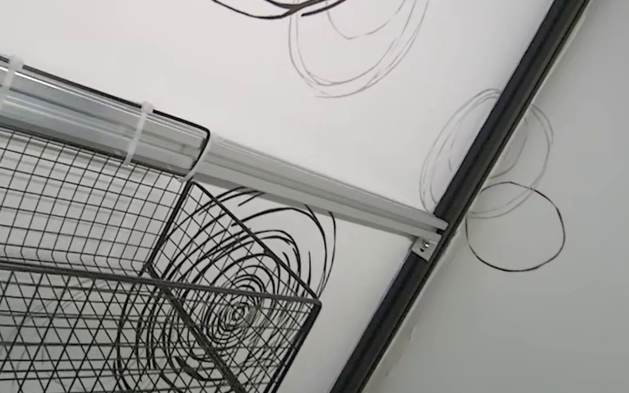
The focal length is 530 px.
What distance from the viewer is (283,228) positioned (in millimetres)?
649

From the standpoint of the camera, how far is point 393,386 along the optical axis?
0.915 metres

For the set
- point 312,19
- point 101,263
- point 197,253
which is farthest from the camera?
point 197,253

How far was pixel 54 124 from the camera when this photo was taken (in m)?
0.325

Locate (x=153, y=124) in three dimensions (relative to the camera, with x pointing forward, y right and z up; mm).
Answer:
(385, -121, 50)

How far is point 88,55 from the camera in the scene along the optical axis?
0.359 meters

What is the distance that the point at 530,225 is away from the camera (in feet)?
2.782

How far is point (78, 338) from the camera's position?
0.498m

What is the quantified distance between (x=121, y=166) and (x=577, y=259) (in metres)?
0.630

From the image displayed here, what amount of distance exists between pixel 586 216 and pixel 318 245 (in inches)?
13.68

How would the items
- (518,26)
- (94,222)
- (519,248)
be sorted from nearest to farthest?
(94,222), (518,26), (519,248)

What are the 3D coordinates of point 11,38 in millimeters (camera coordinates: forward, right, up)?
(312, -201, 98)

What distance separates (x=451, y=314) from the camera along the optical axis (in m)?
0.887

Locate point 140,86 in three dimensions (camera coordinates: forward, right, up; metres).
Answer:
(0.405, -0.139, 0.082)

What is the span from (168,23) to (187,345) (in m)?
0.366

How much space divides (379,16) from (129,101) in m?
0.311

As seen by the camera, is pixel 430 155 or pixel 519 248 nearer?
pixel 430 155

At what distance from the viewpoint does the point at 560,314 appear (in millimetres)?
818

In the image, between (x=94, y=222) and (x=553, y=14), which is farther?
(x=553, y=14)

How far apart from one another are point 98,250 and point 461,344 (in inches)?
22.88

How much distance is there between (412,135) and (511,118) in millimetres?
192

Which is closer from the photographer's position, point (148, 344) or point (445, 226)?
point (148, 344)

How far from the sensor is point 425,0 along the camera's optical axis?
0.620 metres
